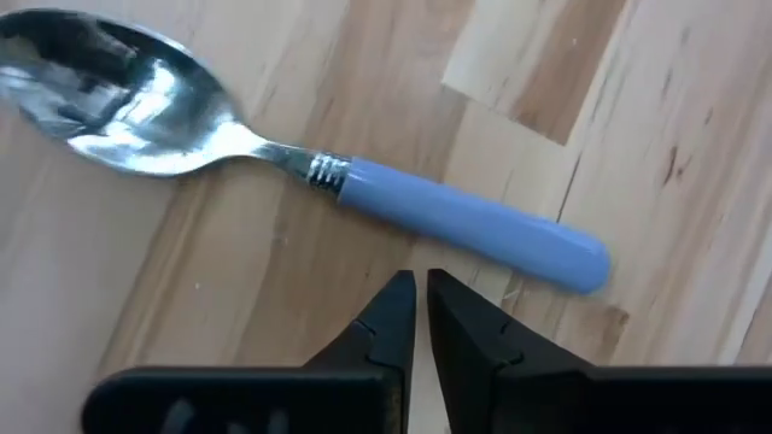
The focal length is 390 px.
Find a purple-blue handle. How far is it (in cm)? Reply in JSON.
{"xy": [545, 248], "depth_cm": 11.1}
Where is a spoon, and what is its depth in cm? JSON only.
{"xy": [109, 84], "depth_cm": 9.3}
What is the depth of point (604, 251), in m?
0.116
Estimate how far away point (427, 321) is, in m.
0.116
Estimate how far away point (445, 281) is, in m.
0.095
